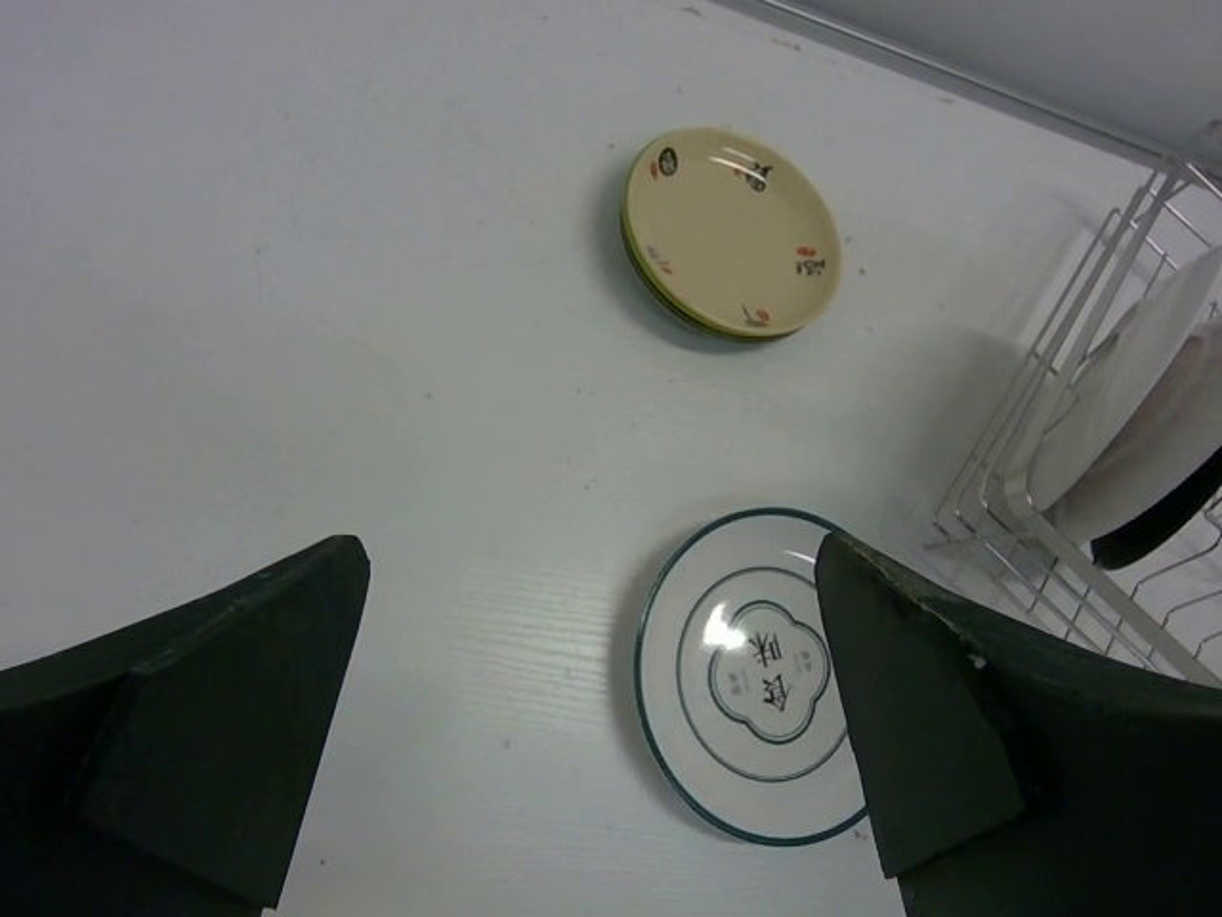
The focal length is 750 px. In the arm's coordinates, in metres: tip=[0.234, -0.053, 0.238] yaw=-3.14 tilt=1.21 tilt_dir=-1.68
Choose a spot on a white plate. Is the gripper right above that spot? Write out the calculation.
White plate: pixel (736, 679)
Going straight down, the gripper lands at: (468, 646)
Error right in the image ~ 0.147 m
Error up in the image ~ -0.015 m
Image right, in the arm's axes = (cos(yaw), sin(yaw)) = (cos(-3.14), sin(-3.14)) = (-1.000, -0.002)
Image up, in the arm's axes = (-sin(yaw), cos(yaw)) = (0.002, -1.000)
Move = error right * image right + error up * image up = 0.147 * (-1.000, -0.002) + (-0.015) * (0.002, -1.000) = (-0.147, 0.015) m
Goal = tip + move = (0.234, -0.053) + (-0.147, 0.015) = (0.087, -0.038) m
Distance to move = sqrt((-0.147)**2 + 0.015**2) = 0.148 m
Lined up (within 0.02 m)? 0.148 >= 0.02, so no
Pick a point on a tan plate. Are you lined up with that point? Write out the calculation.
Tan plate: pixel (736, 237)
Going straight down, the gripper lands at: (468, 646)
Error right in the image ~ 0.153 m
Error up in the image ~ 0.255 m
Image right, in the arm's axes = (cos(yaw), sin(yaw)) = (cos(-3.14), sin(-3.14)) = (-1.000, -0.002)
Image up, in the arm's axes = (-sin(yaw), cos(yaw)) = (0.002, -1.000)
Move = error right * image right + error up * image up = 0.153 * (-1.000, -0.002) + 0.255 * (0.002, -1.000) = (-0.152, -0.255) m
Goal = tip + move = (0.234, -0.053) + (-0.152, -0.255) = (0.082, -0.308) m
Distance to move = sqrt((-0.152)**2 + (-0.255)**2) = 0.297 m
Lined up (within 0.02 m)? 0.297 >= 0.02, so no
